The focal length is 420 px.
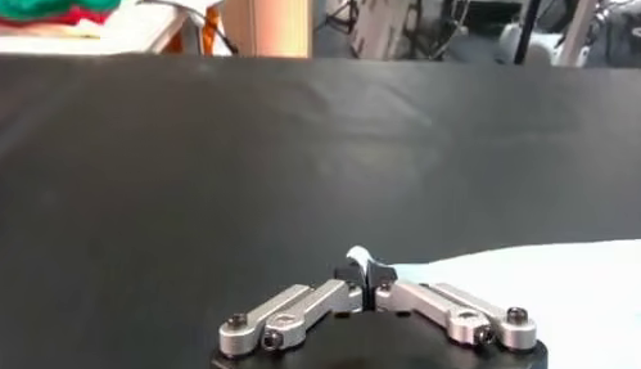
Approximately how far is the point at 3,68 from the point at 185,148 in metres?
0.274

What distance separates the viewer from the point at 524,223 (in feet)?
0.918

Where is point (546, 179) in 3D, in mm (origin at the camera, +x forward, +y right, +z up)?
(322, 179, 4)

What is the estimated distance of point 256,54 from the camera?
185.0cm

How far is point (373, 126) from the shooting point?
38.2 centimetres

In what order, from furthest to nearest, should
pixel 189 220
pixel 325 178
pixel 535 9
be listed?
1. pixel 535 9
2. pixel 325 178
3. pixel 189 220

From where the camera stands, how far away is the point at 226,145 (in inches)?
13.76

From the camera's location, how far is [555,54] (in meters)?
2.542

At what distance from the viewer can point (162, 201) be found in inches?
11.47

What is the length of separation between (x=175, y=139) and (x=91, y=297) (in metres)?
0.161

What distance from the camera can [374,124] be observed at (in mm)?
387

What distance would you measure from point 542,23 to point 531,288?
3.136 meters

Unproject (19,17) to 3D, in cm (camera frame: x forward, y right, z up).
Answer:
(53.3, -36.9, 20.5)

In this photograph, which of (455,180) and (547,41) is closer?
(455,180)

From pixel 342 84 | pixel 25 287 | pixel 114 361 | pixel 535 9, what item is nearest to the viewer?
pixel 114 361

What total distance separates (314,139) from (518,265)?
0.189 m

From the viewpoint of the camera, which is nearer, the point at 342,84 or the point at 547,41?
the point at 342,84

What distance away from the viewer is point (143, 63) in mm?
487

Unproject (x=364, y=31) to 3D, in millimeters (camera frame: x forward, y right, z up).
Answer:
(2804, 297, 1031)

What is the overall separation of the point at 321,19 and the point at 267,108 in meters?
3.394

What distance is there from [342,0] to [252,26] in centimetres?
191.0

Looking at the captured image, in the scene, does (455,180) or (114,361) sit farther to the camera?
(455,180)

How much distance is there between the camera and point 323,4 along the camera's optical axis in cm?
397.3
